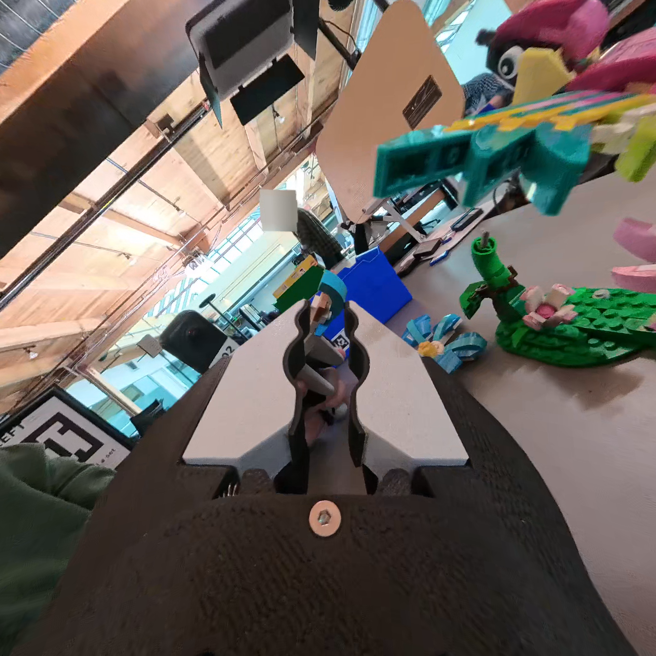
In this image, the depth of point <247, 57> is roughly 27.8 inches.
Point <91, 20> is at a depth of 67.1 inches.
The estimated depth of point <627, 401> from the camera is 4.9 inches.
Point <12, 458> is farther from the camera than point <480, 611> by 11.0 inches.
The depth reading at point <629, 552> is 3.6 inches.
